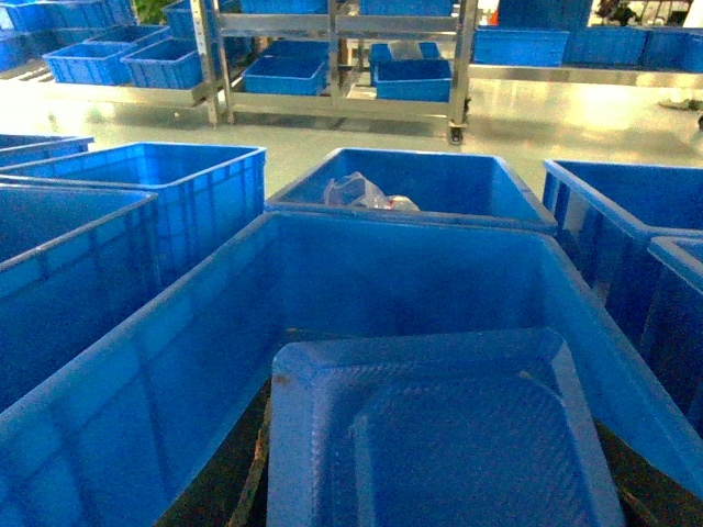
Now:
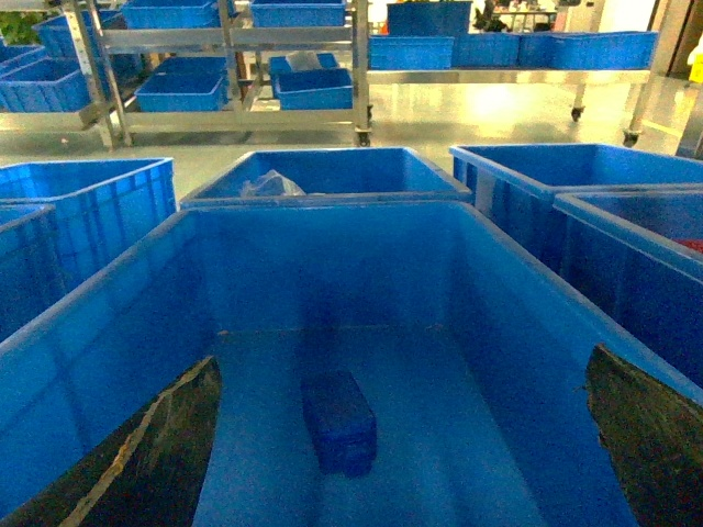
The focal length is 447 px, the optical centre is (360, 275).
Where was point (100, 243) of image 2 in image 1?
[193, 227]
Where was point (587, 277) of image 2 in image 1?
[676, 333]
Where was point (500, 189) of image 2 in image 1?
[592, 217]
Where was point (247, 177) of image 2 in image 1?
[333, 175]
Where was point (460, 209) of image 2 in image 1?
[543, 243]
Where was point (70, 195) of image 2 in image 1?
[172, 184]
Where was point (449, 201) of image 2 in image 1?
[532, 232]
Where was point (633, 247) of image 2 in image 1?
out of view
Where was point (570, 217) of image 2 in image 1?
[665, 267]
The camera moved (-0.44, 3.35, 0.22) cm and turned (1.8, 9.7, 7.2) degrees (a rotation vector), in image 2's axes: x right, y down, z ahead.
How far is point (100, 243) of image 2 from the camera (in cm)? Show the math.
In image 1: (193, 227)
Lens distortion: small
Without the rotation = (193, 227) rotated by (-1.8, -9.7, -7.2) degrees = (96, 266)
Parallax in y = 266 - 243 = 23 px
Pixels from centre = 266 - 275 = -9 px
Depth = (focal length * move down - pixels from centre * move ahead) / parallax = (447 * 3.35 - (-9) * 0.22) / 23 = (1497.45 - (-1.98)) / 23 = 1499.43 / 23 = 65.2 cm
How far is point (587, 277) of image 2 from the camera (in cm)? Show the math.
In image 1: (676, 333)
Lens distortion: small
Without the rotation = (676, 333) rotated by (-1.8, -9.7, -7.2) degrees = (580, 309)
Parallax in y = 309 - 277 = 32 px
Pixels from centre = 309 - 275 = 34 px
Depth = (focal length * move down - pixels from centre * move ahead) / parallax = (447 * 3.35 - 34 * 0.22) / 32 = (1497.45 - 7.48) / 32 = 1489.97 / 32 = 46.6 cm
